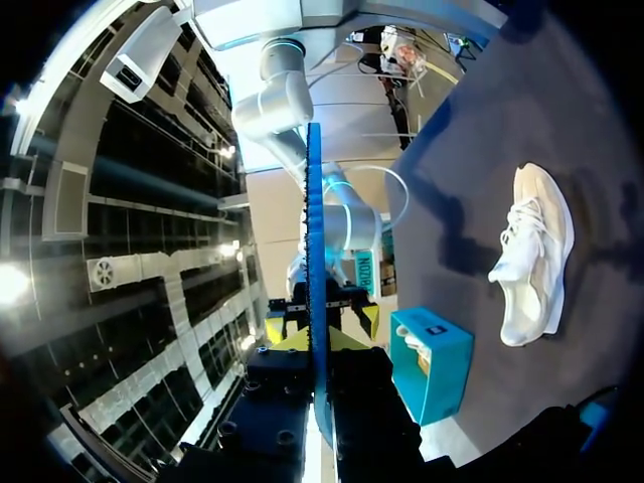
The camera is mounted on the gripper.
Not the pixel distance, the real one: how far is point 226,226 from point 149,211?
Options: 3 ft | 1 ft | 5 ft | 10 ft
10 ft
Not the pixel distance, the real one: how far is point 411,316 from point 355,96?
Options: 8 ft | 6 ft
8 ft
Not the pixel distance, the real one: how far is point 460,304 from the insole seen at 317,283?
Options: 2 ft | 6 ft | 1 ft | 4 ft
2 ft
Not the pixel distance, the real one: how far is point 250,237 from point 193,89?
Options: 17 ft | 9 ft
17 ft
What's the range from the camera to point 193,89?
Options: 23 ft | 7 ft | 4 ft | 13 ft
13 ft
